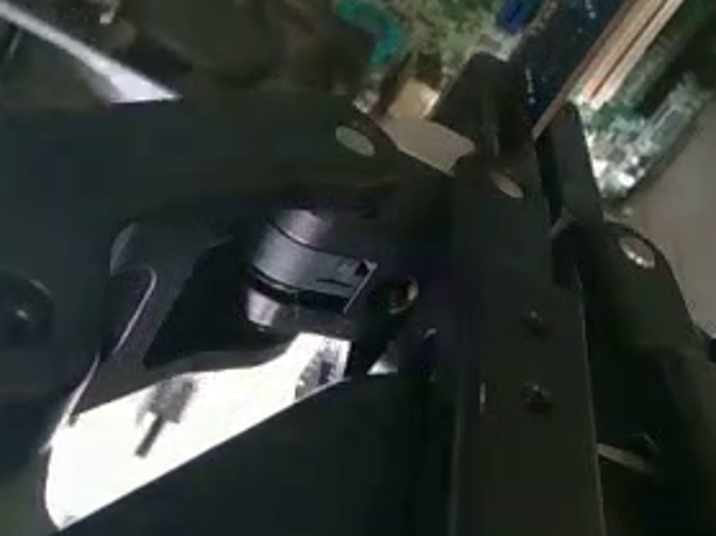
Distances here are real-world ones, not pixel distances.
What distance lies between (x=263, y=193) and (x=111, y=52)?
154mm

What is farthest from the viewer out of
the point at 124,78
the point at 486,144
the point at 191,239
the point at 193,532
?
the point at 124,78

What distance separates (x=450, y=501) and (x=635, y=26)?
300 mm

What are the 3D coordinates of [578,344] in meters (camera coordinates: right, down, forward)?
(0.020, 0.007, 0.092)

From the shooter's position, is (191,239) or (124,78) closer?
(191,239)

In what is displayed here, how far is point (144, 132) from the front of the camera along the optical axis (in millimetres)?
97

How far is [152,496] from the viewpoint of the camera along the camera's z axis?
70 millimetres

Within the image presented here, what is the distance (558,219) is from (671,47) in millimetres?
253

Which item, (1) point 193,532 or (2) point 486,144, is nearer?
(1) point 193,532

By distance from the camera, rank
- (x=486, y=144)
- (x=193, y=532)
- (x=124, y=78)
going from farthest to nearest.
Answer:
(x=124, y=78) > (x=486, y=144) > (x=193, y=532)

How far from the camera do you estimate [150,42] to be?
0.843 feet

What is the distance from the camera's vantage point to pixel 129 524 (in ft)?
0.222

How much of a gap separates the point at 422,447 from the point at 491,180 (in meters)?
0.048

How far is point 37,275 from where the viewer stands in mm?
77

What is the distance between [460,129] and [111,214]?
0.066 meters

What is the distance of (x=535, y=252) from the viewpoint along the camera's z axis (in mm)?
108

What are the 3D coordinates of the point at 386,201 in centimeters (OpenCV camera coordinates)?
(0.3, -0.8, 11.3)

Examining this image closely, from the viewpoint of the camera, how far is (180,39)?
0.264m

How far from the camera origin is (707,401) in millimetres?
90

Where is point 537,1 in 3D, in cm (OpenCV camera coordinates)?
(6.4, -9.5, 35.0)

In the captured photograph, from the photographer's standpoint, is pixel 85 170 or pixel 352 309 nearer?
pixel 85 170

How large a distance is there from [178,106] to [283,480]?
0.043 meters

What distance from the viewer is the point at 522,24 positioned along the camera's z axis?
35.7 centimetres
